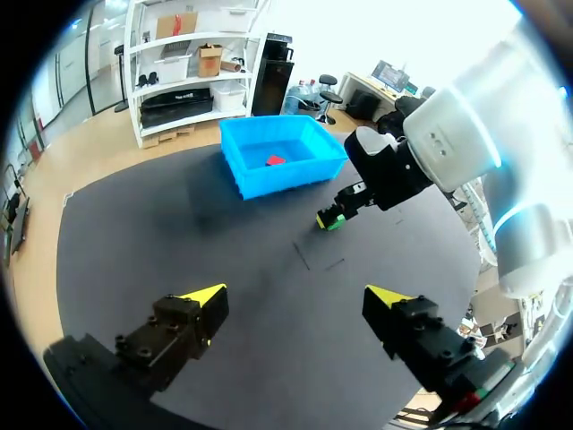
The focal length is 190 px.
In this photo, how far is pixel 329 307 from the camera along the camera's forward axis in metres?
0.255

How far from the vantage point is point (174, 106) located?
118.0cm

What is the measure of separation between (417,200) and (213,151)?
576 mm

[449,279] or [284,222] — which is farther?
[449,279]

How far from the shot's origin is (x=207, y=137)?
146.0 cm

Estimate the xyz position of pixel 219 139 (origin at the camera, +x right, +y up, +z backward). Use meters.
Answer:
(-0.674, 0.715, -1.485)

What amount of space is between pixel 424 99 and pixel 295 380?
218.2cm

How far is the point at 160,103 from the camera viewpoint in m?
1.108

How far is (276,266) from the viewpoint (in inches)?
10.62

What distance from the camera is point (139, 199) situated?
260 mm

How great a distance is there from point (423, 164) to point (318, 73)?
8.194 feet

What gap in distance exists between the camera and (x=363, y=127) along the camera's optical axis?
0.729 feet

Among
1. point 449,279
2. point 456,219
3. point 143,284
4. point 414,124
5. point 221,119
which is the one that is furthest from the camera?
point 221,119

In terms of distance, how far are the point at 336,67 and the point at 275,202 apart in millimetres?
2568

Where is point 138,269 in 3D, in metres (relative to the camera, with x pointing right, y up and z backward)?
(-0.233, -0.074, -0.201)

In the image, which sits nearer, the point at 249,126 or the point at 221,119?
the point at 249,126

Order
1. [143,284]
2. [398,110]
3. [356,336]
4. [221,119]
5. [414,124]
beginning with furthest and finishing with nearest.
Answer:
[221,119] > [398,110] > [356,336] > [143,284] > [414,124]

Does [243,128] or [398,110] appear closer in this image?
[243,128]

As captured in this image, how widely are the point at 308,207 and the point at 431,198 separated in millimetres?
495

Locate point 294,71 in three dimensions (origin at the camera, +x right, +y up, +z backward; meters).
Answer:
(-0.012, 1.721, -1.698)

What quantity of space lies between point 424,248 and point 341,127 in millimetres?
2259

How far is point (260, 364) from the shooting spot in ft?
0.611

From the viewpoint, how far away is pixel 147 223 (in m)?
0.244
